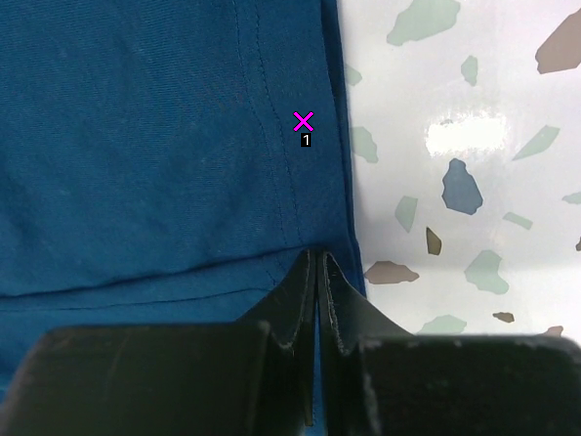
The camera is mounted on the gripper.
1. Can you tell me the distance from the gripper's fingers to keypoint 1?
0.054 m
